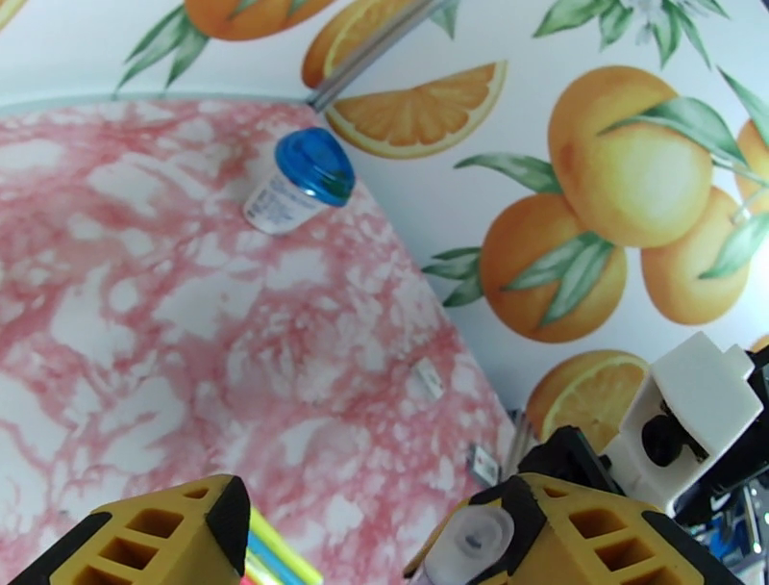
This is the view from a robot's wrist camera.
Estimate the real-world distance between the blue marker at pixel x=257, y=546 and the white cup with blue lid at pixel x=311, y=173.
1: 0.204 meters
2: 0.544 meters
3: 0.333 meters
3
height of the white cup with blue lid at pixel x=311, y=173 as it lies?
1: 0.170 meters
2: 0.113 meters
2
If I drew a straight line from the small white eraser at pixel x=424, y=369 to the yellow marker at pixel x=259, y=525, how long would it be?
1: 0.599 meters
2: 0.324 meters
2
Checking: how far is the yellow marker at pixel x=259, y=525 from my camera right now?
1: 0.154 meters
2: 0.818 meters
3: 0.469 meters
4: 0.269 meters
4
